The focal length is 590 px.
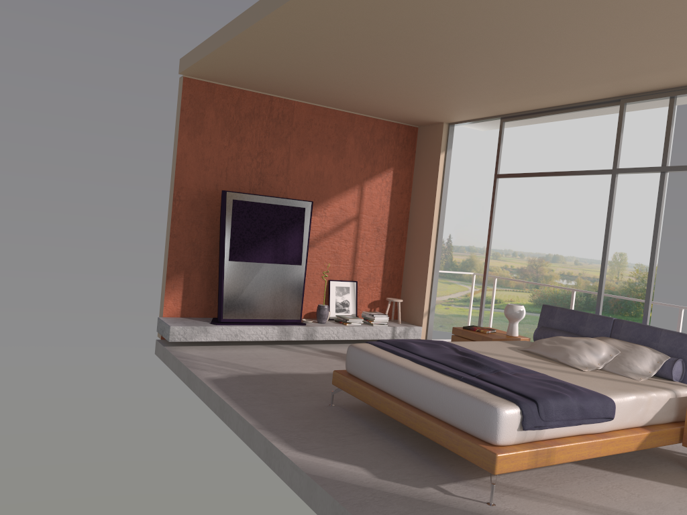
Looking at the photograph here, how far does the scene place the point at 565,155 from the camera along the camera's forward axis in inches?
952

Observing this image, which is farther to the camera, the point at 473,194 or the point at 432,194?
the point at 473,194

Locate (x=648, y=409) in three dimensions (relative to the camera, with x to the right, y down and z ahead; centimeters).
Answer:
(221, 110, 432)

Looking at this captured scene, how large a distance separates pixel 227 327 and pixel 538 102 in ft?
14.4

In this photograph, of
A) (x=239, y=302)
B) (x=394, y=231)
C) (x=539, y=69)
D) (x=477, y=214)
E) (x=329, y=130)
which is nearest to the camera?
(x=539, y=69)

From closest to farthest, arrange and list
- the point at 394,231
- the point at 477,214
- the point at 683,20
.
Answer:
1. the point at 683,20
2. the point at 394,231
3. the point at 477,214

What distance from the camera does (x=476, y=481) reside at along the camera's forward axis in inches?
151

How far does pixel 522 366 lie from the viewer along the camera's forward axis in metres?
4.83

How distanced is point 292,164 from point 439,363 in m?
4.08

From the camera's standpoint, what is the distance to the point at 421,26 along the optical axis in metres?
4.62

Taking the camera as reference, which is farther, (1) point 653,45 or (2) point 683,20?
(1) point 653,45

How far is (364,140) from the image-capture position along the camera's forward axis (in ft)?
27.4

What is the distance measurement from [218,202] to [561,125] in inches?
799

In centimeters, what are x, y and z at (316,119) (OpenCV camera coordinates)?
(-36, -184, 795)

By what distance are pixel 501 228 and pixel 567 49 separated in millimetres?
20382

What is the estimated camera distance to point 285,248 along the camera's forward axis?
741 centimetres

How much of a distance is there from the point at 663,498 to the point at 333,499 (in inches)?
86.1

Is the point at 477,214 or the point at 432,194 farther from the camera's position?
the point at 477,214

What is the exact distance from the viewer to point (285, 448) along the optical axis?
161 inches

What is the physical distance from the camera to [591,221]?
949 inches

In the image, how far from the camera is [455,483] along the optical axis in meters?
3.76

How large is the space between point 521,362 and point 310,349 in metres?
3.14

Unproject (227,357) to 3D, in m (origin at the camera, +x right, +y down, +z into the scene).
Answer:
(-1.29, 1.10, 6.59)
